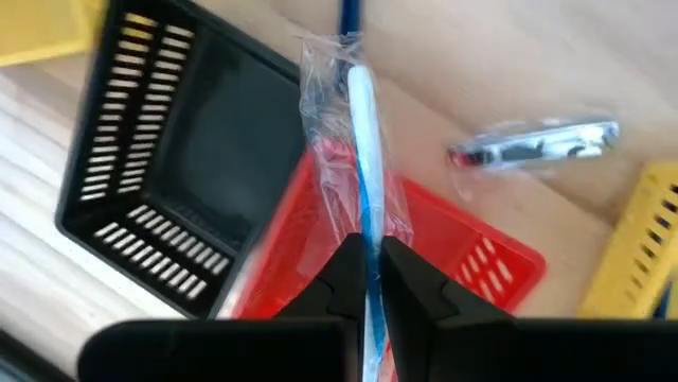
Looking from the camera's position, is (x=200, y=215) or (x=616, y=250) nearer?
(x=616, y=250)

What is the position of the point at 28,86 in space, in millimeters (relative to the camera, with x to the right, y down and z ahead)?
(-224, -77, 242)

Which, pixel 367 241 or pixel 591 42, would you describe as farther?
pixel 591 42

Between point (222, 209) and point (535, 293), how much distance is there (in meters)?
0.200

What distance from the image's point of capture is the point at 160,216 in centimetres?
23.9

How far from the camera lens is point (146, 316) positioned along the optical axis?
10.83 inches

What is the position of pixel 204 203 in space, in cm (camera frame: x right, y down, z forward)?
(-9.2, 0.6, 23.0)

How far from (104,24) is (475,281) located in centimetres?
22.9

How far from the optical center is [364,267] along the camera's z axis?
0.083 metres

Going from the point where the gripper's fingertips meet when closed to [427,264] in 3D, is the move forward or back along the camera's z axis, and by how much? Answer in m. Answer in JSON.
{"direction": "back", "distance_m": 0.027}

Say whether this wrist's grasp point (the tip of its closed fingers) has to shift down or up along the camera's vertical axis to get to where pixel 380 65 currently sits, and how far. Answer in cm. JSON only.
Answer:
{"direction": "up", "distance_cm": 8.8}

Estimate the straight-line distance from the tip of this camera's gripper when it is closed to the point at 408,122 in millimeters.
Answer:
102

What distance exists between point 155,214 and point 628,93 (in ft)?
0.934

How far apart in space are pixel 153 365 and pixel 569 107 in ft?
0.650

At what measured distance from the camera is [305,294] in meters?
0.069

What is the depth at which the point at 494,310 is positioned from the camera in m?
0.061

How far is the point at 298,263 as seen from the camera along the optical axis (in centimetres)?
21.7

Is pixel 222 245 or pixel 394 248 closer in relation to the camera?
pixel 394 248

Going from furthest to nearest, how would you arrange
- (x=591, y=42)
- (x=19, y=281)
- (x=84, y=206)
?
1. (x=19, y=281)
2. (x=84, y=206)
3. (x=591, y=42)

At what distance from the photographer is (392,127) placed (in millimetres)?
192

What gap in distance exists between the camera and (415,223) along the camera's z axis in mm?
202

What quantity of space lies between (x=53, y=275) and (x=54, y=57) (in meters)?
0.179

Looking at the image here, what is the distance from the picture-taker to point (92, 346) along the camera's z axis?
0.035 metres

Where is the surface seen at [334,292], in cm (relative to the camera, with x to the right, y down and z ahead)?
(-0.2, 2.0, 6.9)

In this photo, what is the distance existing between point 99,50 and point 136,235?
0.373 feet

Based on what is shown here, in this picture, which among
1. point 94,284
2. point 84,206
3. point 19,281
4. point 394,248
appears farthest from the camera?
point 19,281

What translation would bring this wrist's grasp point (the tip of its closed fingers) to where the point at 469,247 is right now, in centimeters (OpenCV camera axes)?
(6.4, 1.2, 8.8)
